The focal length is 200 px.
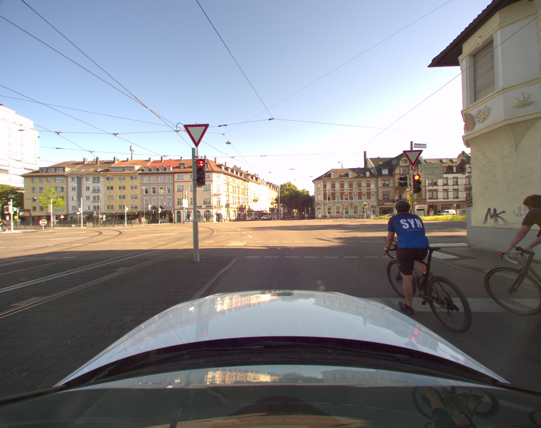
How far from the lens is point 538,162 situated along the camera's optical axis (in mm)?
5616

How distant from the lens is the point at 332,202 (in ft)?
188

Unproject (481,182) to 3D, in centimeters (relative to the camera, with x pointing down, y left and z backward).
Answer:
(-106, -737, -719)

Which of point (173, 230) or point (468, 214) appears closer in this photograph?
point (468, 214)

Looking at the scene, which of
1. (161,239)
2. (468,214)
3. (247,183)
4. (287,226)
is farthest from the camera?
(247,183)

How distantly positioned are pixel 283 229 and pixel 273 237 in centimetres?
676

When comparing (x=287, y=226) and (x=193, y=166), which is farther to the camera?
(x=287, y=226)

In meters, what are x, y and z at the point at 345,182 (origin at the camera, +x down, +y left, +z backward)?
(-8.37, -20.37, -57.66)

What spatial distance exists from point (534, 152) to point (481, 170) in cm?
149

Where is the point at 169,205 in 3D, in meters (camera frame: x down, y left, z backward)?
(-2.11, 30.38, -58.60)

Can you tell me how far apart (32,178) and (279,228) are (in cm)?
8209

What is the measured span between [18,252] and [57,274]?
22.4 ft

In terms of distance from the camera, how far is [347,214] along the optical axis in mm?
57210

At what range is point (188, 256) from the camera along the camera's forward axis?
23.4ft

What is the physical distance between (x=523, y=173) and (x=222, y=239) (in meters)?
12.0

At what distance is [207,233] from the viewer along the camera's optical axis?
1557 centimetres

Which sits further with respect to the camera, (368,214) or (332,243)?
(368,214)

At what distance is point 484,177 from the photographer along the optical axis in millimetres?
7070

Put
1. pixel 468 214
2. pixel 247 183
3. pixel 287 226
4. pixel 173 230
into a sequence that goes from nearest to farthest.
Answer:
pixel 468 214 → pixel 173 230 → pixel 287 226 → pixel 247 183

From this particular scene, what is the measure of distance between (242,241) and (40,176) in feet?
269

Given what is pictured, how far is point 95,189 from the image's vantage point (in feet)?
192

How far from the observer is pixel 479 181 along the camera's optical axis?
7289mm

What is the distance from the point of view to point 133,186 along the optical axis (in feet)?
192
